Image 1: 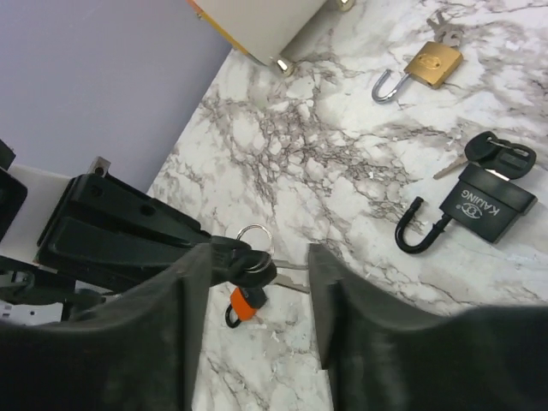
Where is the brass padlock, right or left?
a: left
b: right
b
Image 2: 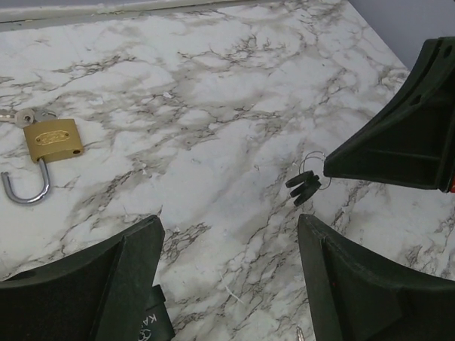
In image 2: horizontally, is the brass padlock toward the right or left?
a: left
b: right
a
